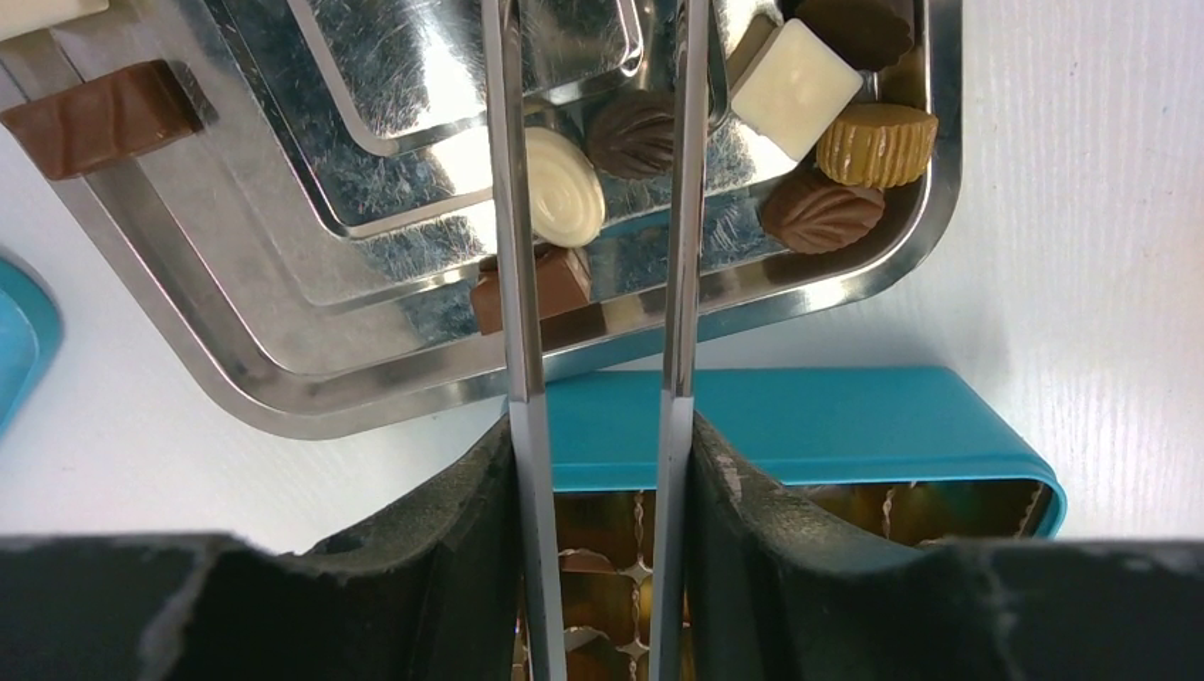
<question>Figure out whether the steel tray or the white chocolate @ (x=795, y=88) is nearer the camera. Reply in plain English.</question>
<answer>The white chocolate is nearer the lens.</answer>
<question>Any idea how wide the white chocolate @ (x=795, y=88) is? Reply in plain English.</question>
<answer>2.7 centimeters wide.</answer>
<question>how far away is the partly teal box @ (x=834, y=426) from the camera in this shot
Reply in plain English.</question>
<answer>The camera is 19.7 centimeters from the partly teal box @ (x=834, y=426).</answer>
